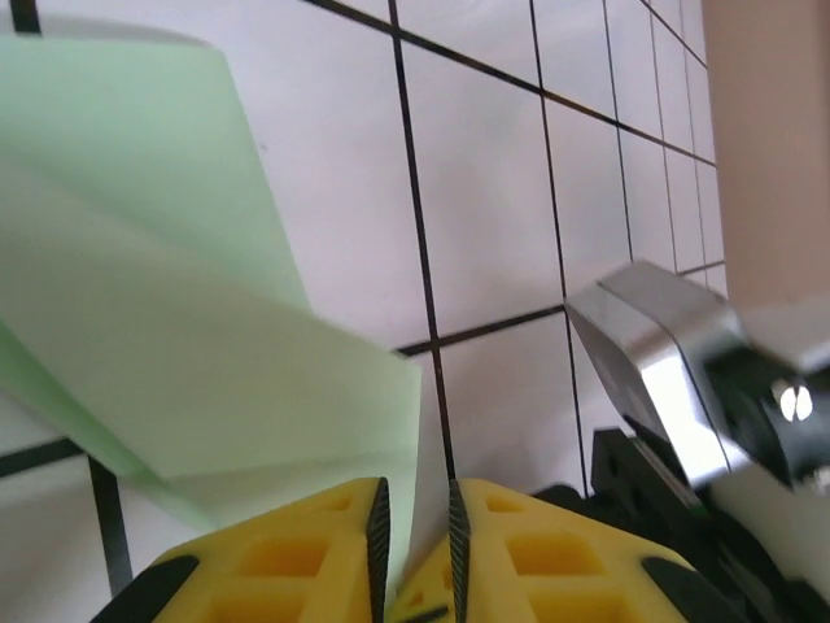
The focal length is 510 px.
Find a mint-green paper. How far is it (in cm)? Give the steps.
Location: (160, 334)
Edges: (210, 49), (210, 518)
Size in pixels = 518 - 49 = 469 px
Actual size ~ 10.2 cm
Depth = focal length * actual size / size in pixels = 510 * 10.2 / 469 = 11.1 cm
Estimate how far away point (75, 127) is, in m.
0.093
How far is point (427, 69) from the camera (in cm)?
17.3
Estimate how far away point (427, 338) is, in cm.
16.5
